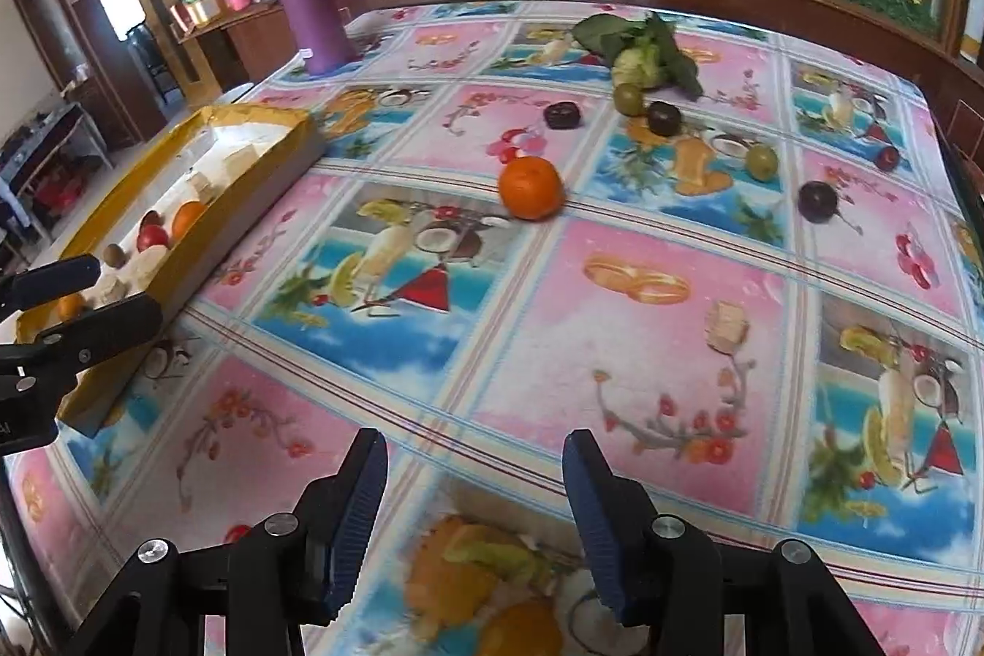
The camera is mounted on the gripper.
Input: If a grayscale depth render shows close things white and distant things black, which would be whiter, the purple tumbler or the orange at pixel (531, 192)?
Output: the orange
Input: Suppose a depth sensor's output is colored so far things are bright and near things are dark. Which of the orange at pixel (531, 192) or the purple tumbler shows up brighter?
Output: the purple tumbler
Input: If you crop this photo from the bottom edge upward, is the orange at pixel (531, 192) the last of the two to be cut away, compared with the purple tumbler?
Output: no
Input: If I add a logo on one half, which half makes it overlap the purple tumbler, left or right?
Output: left
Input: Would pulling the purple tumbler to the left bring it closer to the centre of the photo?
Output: no
